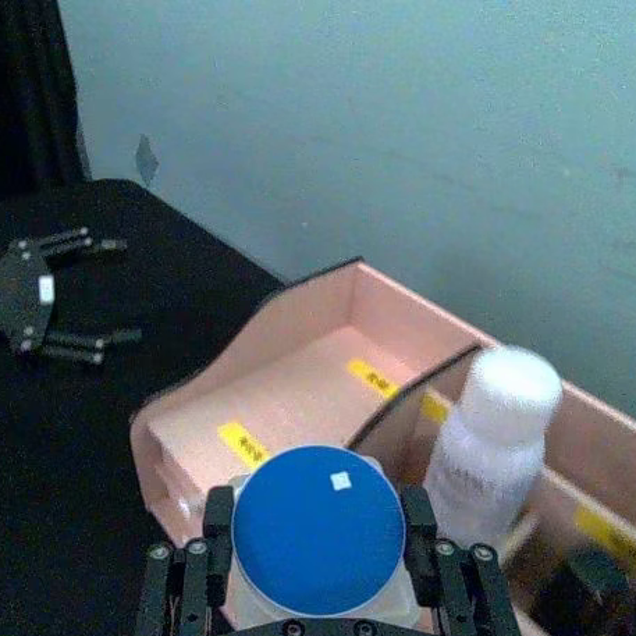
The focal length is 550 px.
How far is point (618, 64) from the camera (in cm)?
30.2
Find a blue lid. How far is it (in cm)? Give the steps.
Pixel: (316, 530)
Endpoints: (233, 530), (404, 530)
Apparent size = 404 - 233 = 171 px
Actual size ≈ 4.7 cm
Distance from the camera = focal length * actual size / apparent size = 550 * 4.7 / 171 = 15.1 cm
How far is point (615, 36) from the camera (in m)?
0.30
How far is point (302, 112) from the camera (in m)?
0.51
